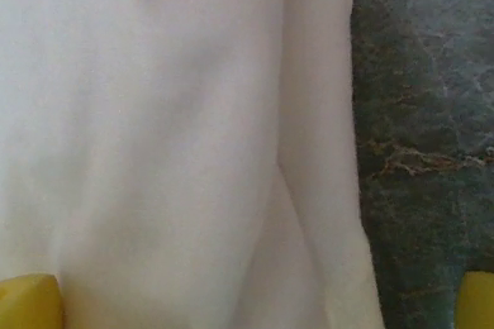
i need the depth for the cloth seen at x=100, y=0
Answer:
About 8.9 cm
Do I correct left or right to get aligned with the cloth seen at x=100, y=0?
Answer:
Left
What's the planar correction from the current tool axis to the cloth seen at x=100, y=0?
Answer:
2.8 cm to the left, 5.2 cm up
